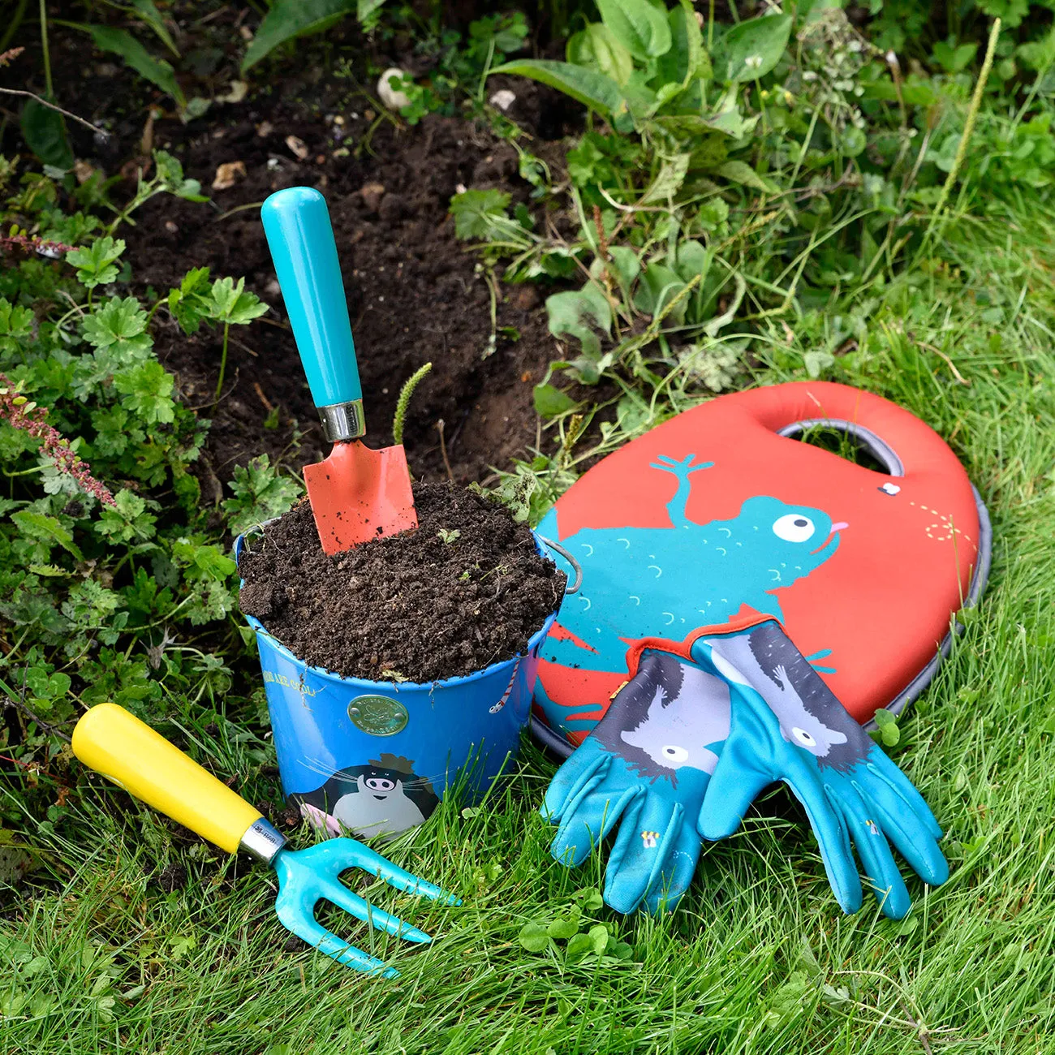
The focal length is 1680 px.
Determine the length of the blue gardening glove @ <815, 769>. I need it in mm.
176 mm
How about the blue gardening glove @ <815, 769>, does it exceed 150 mm across? Yes or no?
no
What's the blue metal bucket @ <389, 734>'s width (mm)?
170 mm
Please check if the bucket filled with soil @ <396, 654>'s width goes beyond 100 mm. Yes or no?
yes
How far away does the blue gardening glove @ <815, 769> sit from the point where this was shot (mm)?
883 mm
Next, the distance between the blue gardening glove @ <815, 769> and the bucket filled with soil @ <396, 654>. I need it in mm.
235 mm
